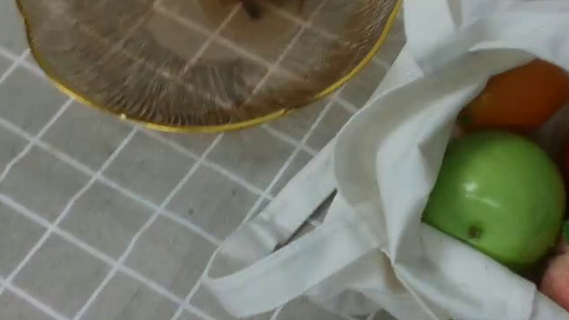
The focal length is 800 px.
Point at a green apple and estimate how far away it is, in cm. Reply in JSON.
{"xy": [494, 206], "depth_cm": 39.6}
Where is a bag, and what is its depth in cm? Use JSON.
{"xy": [372, 262], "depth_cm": 40.4}
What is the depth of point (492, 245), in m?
0.399
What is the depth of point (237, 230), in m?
0.439
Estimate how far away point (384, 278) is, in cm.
40.6
